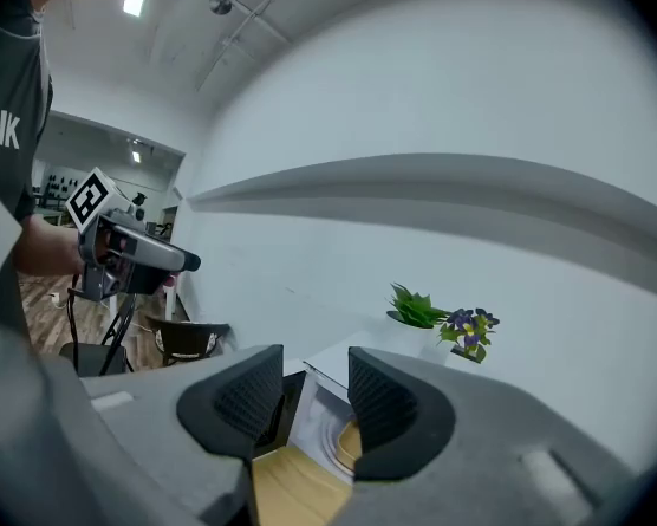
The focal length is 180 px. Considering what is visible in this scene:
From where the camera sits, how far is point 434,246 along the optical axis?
48.4 cm

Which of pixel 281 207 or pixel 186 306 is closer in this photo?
pixel 281 207

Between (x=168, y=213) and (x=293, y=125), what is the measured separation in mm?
4761

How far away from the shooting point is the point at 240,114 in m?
1.083

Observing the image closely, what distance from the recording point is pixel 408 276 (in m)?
0.518

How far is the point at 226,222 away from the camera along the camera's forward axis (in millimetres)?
1262

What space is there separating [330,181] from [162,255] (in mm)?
647

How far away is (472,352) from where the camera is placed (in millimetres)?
271

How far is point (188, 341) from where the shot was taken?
2.485 feet

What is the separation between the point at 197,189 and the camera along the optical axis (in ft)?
4.691

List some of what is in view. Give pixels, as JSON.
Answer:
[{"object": "container", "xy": [350, 442]}]

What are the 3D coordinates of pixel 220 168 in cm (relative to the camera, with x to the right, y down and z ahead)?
(-79.8, -71.0, 110.7)

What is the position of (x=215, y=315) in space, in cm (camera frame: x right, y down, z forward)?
(-89.2, 41.7, 123.9)

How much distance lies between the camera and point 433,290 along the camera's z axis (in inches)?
18.68

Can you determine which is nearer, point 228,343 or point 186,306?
point 228,343

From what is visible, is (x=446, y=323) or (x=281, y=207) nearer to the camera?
(x=446, y=323)

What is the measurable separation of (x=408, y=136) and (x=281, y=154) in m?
0.510

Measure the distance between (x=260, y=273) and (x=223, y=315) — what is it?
55.0 centimetres
